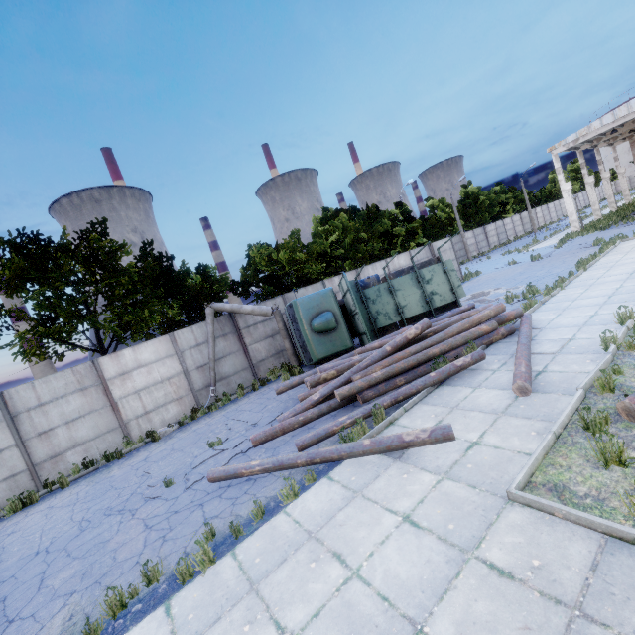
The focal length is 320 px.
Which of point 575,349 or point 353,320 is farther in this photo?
point 353,320

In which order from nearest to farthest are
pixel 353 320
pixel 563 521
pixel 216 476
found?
1. pixel 563 521
2. pixel 216 476
3. pixel 353 320

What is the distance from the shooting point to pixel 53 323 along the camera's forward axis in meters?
16.9

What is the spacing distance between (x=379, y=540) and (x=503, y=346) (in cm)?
726

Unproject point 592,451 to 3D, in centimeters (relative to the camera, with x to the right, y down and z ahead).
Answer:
(392, 191, 452)

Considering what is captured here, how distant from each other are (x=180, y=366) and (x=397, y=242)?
20.7 m

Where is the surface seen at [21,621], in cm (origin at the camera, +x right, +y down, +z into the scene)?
(-482, 495, 516)

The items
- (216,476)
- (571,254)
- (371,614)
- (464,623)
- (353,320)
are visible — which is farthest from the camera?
(571,254)

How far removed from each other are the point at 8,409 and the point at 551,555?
15.3 metres

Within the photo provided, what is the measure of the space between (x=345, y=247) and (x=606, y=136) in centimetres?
2955

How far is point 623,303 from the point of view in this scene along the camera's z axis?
9.51 m

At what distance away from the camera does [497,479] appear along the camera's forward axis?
4621mm

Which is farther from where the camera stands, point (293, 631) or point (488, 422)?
point (488, 422)

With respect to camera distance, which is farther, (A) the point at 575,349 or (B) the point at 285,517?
(A) the point at 575,349

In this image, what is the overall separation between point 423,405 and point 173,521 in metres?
5.96

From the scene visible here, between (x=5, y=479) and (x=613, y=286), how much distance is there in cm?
2216

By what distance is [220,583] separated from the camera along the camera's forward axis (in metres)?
4.52

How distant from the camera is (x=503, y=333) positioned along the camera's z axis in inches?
389

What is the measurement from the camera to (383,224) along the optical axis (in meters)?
26.1

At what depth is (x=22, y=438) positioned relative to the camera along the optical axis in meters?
11.1

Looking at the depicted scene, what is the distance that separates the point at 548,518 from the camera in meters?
3.79

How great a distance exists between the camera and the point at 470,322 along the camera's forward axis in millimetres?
9859

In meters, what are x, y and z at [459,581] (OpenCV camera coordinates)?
(1.54, 2.86, 3.43)
